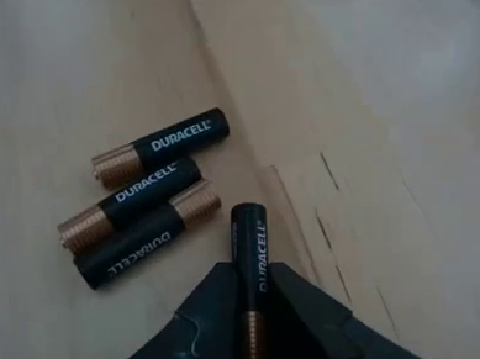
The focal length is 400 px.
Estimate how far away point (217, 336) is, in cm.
6.6
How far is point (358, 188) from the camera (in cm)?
11.9
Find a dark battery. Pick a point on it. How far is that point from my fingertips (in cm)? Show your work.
Where the fingertips would meet: at (246, 279), depth ≈ 10.9 cm
Dark battery: at (195, 204), depth ≈ 10.7 cm
Ahead = object depth - fingertip depth = 10.7 - 10.9 = -0.2 cm
Right of the fingertips ≈ -1.4 cm
Down from the fingertips ≈ -2.0 cm
Straight-line distance = √(ahead² + right² + down²) = √((-0.2)² + (-1.4)² + (-2.0)²) = 2.4 cm
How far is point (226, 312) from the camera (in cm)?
7.6
